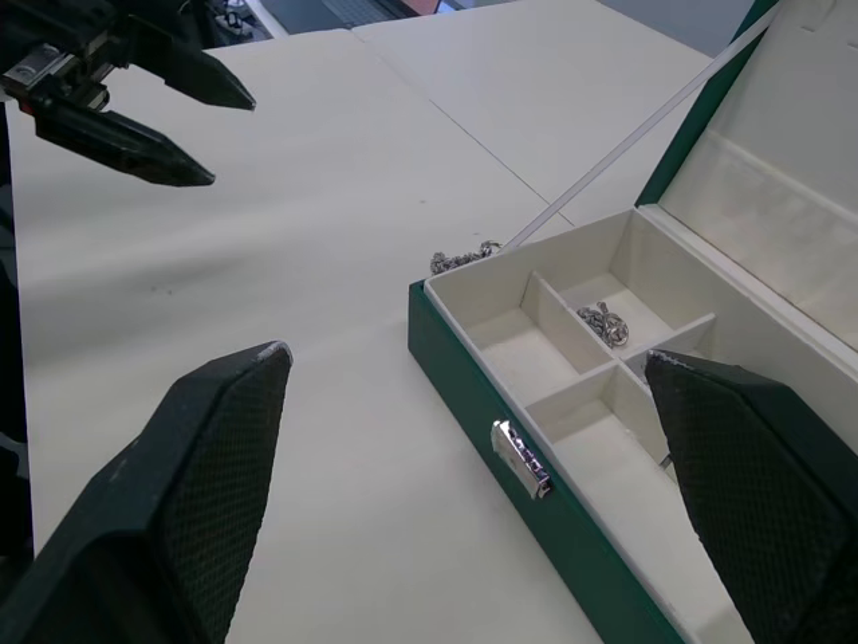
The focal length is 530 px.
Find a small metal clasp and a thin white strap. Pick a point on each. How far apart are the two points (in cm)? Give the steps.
Small metal clasp: pixel (507, 443), depth ~ 23.1 cm
Thin white strap: pixel (758, 27), depth ~ 27.2 cm
Gap in the image plane ~ 25.2 cm
Depth gap = 27.2 - 23.1 = 4.1 cm
Straight-line distance = sqrt(gap in the image plane**2 + depth gap**2) = sqrt(25.2**2 + 4.1**2) = 25.5 cm
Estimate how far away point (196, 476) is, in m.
0.063
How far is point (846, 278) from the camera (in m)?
0.270
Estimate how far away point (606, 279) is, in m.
0.375
